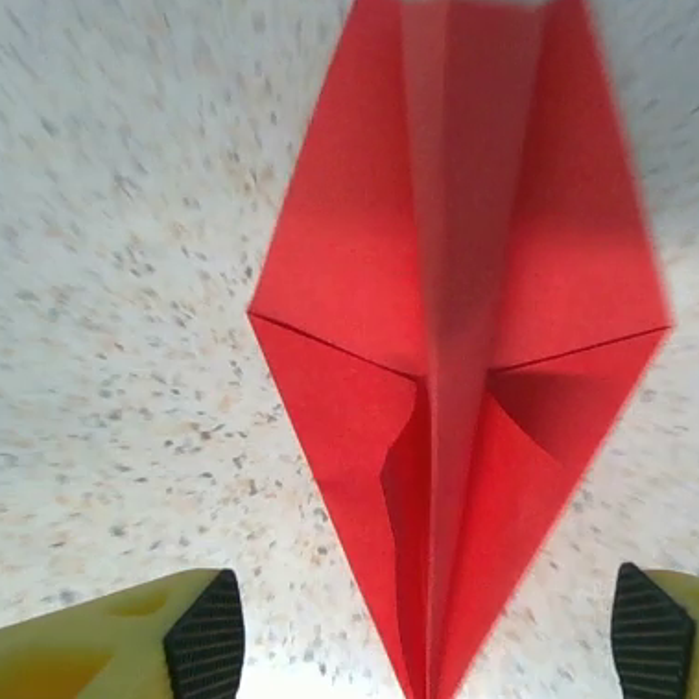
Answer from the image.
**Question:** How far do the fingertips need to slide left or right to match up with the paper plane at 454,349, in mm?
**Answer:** right 8 millimeters

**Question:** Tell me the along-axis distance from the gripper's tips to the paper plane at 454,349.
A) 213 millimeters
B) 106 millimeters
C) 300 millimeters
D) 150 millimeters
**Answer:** B

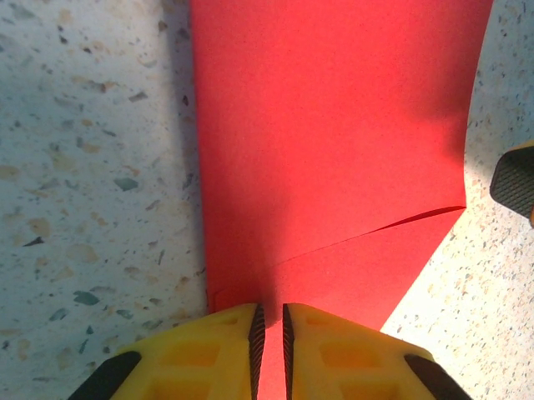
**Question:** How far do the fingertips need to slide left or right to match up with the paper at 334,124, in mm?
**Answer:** right 16 millimeters

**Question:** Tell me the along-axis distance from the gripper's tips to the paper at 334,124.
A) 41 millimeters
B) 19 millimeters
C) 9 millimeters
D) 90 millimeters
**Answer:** B

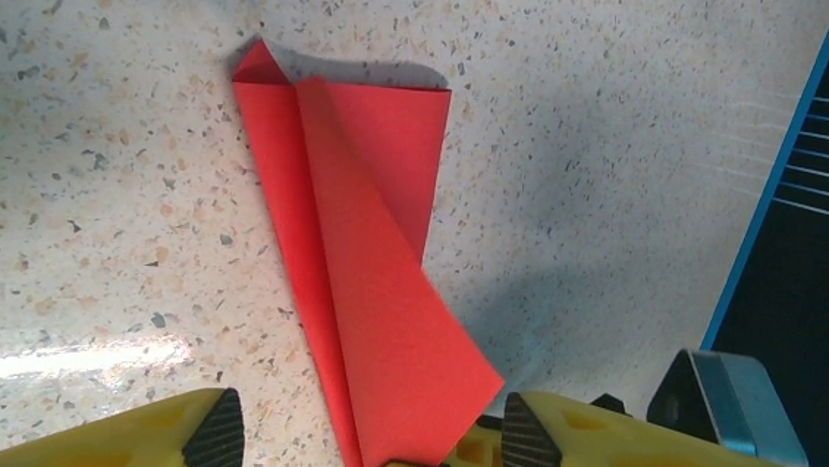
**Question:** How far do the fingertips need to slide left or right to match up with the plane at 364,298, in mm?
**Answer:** left 2 millimeters

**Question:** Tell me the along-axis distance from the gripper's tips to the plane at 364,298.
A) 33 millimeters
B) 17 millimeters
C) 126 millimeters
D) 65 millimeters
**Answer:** D

